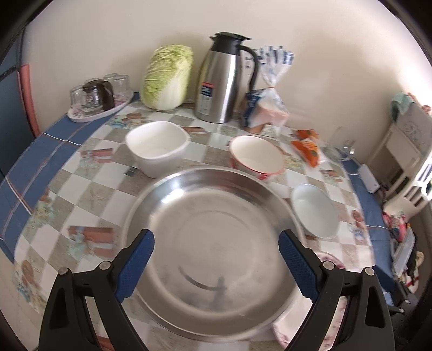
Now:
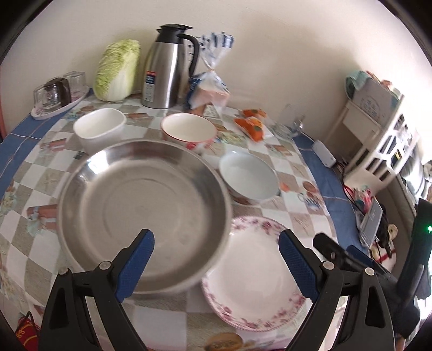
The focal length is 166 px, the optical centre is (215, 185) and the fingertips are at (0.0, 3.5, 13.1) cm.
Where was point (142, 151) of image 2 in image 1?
[213, 179]
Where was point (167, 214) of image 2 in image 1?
[243, 252]
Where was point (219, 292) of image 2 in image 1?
[286, 328]
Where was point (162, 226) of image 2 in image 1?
[237, 264]
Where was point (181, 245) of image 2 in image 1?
[257, 284]
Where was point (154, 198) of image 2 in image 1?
[228, 234]
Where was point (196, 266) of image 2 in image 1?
[273, 306]
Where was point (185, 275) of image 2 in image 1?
[265, 316]
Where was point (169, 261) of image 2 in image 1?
[245, 300]
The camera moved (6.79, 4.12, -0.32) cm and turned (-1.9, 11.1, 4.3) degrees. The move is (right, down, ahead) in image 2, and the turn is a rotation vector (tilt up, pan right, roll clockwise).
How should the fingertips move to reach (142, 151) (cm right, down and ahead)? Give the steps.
Match in image 1: (213, 179)
Lens distortion: too large to triangulate
Depth by eye ≈ 25.0 cm
Right of the camera ≈ -12.0 cm
Down from the camera ≈ -5.7 cm
From the fingertips = (right, down, depth) − fingertips = (-12.0, -5.7, 25.0) − (0.0, 3.5, 13.1) = (-12.0, -9.2, 11.9) cm
If I closed now, would that point be between the fingertips? no
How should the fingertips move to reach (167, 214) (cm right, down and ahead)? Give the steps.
Match in image 1: (243, 252)
Lens distortion: too large to triangulate
Depth by eye ≈ 21.7 cm
Right of the camera ≈ -6.5 cm
Down from the camera ≈ 4.0 cm
From the fingertips = (right, down, depth) − fingertips = (-6.5, 4.0, 21.7) − (0.0, 3.5, 13.1) = (-6.5, 0.5, 8.6) cm
If I closed now, would that point be between the fingertips? no
